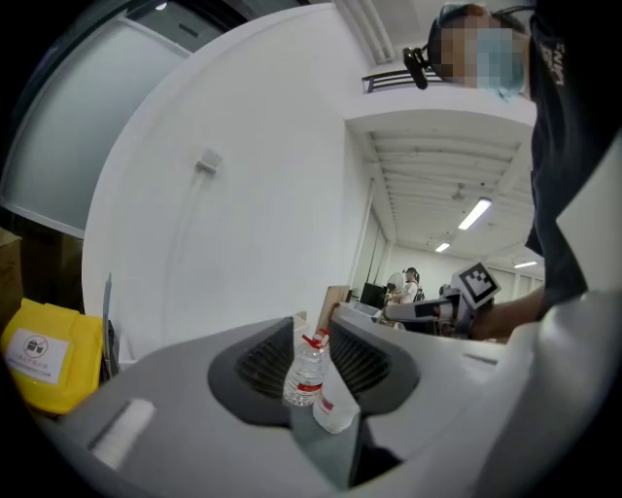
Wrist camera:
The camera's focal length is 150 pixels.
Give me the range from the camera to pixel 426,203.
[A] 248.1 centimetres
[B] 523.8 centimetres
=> A
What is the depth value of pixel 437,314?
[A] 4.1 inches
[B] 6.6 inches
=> B
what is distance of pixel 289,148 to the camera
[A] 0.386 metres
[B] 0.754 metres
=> B
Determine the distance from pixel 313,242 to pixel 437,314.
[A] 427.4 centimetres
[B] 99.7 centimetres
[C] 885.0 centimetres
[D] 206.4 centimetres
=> B
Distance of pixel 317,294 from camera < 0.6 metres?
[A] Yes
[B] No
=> B
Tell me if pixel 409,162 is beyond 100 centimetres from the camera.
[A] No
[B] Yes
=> B
